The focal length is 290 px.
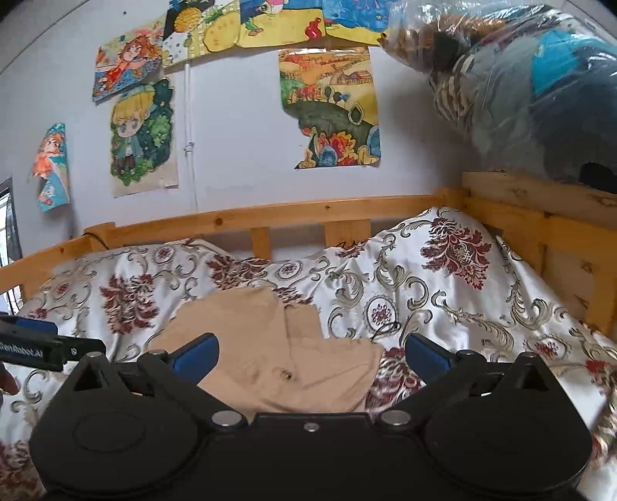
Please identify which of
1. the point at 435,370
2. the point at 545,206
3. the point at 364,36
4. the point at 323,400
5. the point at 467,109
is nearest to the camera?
the point at 435,370

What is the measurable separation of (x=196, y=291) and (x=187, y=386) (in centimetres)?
62.3

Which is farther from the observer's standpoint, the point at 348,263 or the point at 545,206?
the point at 348,263

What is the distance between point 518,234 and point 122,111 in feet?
3.78

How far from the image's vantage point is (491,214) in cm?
55.2

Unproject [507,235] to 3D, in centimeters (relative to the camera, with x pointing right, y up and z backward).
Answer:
(40.4, 6.5, -49.6)

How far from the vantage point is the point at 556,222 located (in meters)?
0.34

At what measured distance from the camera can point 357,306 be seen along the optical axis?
0.51 m

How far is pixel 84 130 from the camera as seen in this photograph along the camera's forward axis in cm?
70.9

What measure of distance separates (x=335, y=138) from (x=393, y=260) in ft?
1.28

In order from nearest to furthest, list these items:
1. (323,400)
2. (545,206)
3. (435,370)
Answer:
(435,370), (323,400), (545,206)

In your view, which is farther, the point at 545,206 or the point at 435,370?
the point at 545,206

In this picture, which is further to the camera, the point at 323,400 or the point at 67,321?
the point at 67,321

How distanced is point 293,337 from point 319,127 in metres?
0.57

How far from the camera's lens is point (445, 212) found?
601 millimetres

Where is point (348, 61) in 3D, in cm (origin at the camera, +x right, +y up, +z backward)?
(10.3, 58.7, -66.7)

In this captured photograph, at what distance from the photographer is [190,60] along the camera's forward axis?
2.165ft

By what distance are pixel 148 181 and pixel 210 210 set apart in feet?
0.85

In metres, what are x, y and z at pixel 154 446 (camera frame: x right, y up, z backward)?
(-0.029, -0.033, -0.040)

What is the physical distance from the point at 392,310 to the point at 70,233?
44.97 inches

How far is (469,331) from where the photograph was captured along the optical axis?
0.36 meters

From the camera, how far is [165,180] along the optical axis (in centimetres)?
77.0

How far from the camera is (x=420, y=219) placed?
2.050ft
